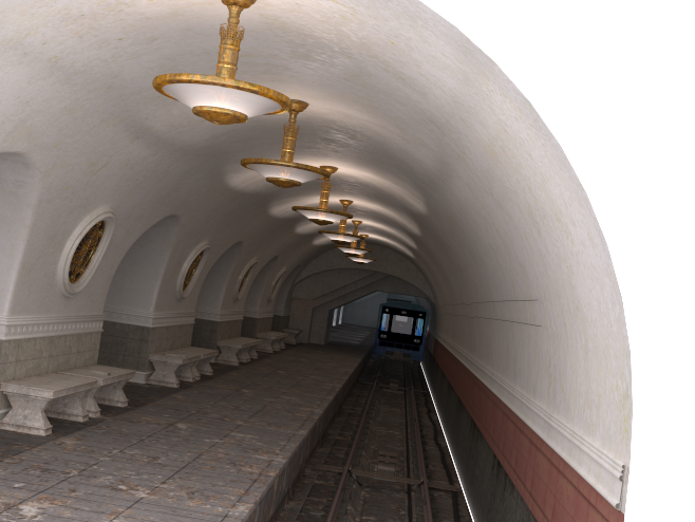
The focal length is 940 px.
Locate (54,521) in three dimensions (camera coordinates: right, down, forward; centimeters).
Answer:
(-217, 193, 681)

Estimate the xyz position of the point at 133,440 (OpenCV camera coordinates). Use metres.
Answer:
(-2.44, 2.04, 10.54)

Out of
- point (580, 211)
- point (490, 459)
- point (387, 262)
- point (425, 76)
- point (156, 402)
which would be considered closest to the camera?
point (580, 211)

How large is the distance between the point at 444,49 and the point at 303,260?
86.2ft

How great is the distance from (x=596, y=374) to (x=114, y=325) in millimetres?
11254

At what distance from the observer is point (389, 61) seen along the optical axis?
24.0 ft

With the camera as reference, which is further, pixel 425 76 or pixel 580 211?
pixel 425 76

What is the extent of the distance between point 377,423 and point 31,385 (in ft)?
48.9

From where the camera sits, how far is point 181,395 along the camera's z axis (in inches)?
592

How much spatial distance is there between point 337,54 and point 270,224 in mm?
13591

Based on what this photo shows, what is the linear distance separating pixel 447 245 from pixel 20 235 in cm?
852

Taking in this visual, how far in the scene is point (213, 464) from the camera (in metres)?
9.84

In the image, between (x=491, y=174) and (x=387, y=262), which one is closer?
(x=491, y=174)

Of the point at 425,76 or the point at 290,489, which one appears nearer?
the point at 425,76

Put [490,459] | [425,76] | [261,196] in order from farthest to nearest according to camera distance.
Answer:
[261,196] > [490,459] > [425,76]

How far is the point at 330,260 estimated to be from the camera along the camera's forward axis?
34463 millimetres

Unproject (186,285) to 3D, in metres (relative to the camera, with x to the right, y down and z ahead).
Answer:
(-3.10, 0.48, 17.90)

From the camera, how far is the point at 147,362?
1601 centimetres

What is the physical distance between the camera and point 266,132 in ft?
40.2

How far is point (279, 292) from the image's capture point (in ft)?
111

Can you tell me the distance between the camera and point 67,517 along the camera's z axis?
6.98 metres

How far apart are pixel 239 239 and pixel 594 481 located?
14.8 m

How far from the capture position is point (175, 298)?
17.4 m
